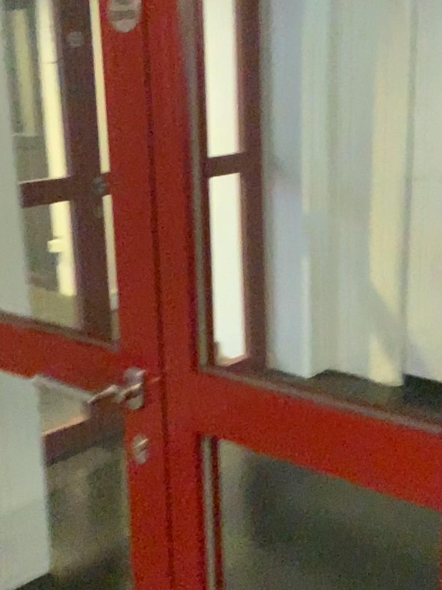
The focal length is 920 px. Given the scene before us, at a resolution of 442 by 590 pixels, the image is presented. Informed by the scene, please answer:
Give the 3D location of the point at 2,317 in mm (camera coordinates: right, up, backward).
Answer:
(-391, -41, -1652)

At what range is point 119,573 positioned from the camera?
9.52 ft

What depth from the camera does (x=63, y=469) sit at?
3.05 metres

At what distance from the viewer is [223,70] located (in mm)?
4227

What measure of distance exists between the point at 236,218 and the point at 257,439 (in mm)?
3199

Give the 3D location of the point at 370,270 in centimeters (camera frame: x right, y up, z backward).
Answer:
(70, 12, -428)

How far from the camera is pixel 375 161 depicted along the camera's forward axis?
163 inches

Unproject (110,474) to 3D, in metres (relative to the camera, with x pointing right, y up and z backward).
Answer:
(-0.39, -0.64, -3.27)

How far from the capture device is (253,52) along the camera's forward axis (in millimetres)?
4188

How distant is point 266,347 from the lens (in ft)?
15.1

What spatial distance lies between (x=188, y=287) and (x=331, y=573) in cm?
178

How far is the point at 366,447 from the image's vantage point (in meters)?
1.12

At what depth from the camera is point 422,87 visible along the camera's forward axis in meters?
3.93

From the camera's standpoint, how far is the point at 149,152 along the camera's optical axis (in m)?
1.24
